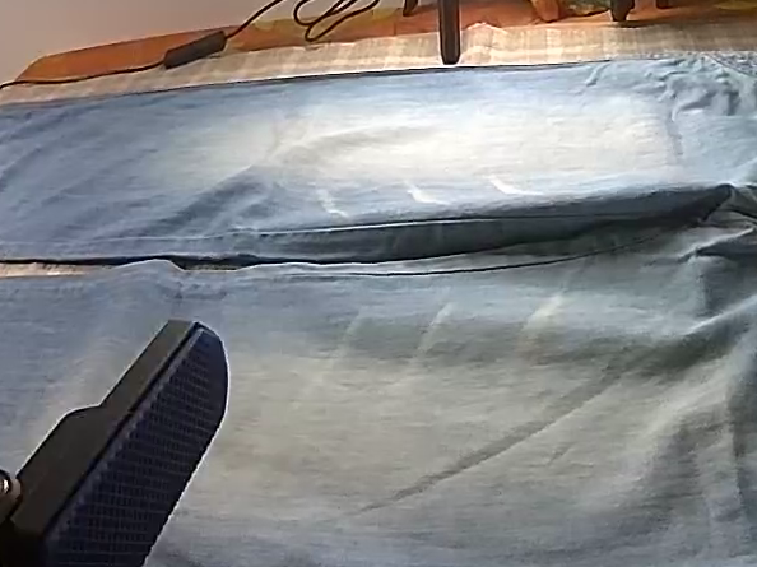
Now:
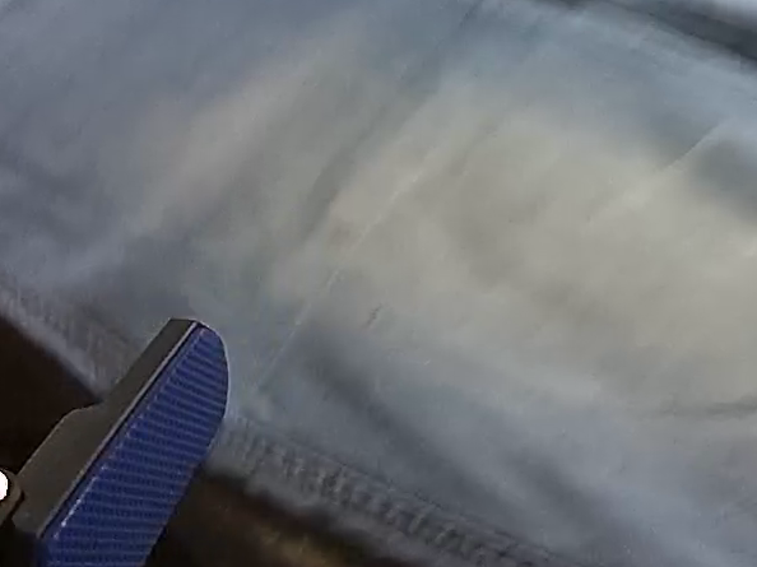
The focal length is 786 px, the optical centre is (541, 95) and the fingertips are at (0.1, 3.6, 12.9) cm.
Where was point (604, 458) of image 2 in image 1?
[338, 545]
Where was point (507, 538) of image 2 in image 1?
out of view
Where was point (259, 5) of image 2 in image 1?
[38, 339]
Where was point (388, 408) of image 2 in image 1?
[202, 561]
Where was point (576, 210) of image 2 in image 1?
[279, 406]
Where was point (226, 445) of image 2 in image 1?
out of view
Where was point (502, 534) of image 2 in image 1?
out of view
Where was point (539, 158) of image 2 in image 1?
[247, 383]
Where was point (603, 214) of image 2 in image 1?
[297, 401]
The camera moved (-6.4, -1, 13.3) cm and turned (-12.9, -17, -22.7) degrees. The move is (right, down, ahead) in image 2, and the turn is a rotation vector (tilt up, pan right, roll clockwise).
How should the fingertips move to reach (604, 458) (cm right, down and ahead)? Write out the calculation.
Same point in image 1: (338, 545)
Lens distortion: too large to triangulate
Depth ≈ 19.9 cm
Right of the camera ≈ 1.7 cm
Down from the camera ≈ 10.0 cm
Offset = (right, down, depth) - fingertips = (1.7, 10.0, 19.9) - (0.1, 3.6, 12.9) = (1.6, 6.4, 7.0) cm
Between the fingers? no
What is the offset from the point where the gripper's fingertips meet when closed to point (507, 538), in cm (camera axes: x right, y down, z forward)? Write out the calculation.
Same point in image 1: out of view, so can't triangulate
Depth ≈ 17.9 cm
Right of the camera ≈ -0.9 cm
Down from the camera ≈ 11.4 cm
Offset = (right, down, depth) - fingertips = (-0.9, 11.4, 17.9) - (0.1, 3.6, 12.9) = (-1.0, 7.8, 5.0) cm
Between the fingers? no
